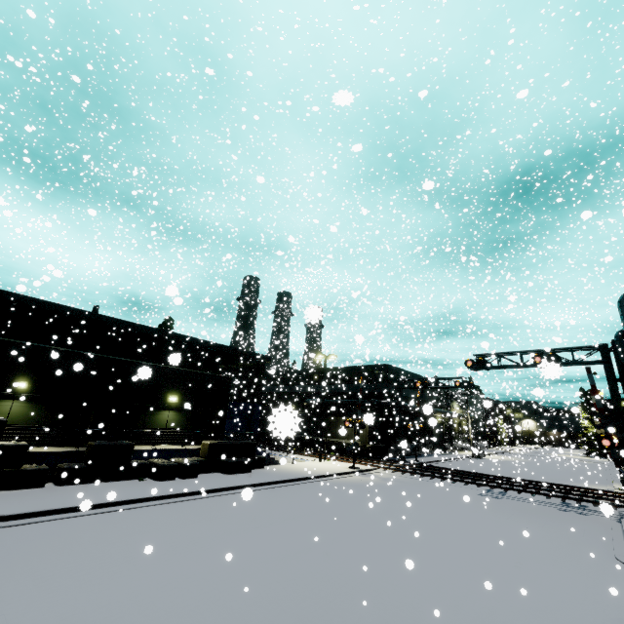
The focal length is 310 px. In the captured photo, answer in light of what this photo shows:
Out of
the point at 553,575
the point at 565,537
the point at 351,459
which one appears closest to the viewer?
the point at 553,575

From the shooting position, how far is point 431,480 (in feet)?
78.5

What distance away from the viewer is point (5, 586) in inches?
270

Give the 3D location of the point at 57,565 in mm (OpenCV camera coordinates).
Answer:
(-6477, 6427, 7926)

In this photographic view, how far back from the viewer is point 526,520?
15.0 metres

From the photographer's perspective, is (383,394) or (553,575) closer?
(553,575)

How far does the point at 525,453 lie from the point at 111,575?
3111 inches

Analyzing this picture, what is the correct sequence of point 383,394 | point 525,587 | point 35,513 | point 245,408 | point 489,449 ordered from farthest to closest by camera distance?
point 489,449
point 383,394
point 245,408
point 35,513
point 525,587

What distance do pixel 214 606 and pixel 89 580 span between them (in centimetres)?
324

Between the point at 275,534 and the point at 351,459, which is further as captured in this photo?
the point at 351,459

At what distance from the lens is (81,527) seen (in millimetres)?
10406

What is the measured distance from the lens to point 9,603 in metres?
6.32

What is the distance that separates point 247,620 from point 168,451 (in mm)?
14979

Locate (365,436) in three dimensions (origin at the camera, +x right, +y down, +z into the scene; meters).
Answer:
(5.74, 13.42, 33.69)

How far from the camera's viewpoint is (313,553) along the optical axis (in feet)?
31.7

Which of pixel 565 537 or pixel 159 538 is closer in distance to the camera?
pixel 159 538

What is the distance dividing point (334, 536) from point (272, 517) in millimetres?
3002

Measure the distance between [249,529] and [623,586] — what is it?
37.3ft

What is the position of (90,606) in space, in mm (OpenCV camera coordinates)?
(-4532, 6026, 6375)

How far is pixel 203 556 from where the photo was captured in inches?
353

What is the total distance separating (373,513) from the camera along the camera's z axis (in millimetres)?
14406

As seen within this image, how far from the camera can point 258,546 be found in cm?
988

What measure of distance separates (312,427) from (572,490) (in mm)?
24785
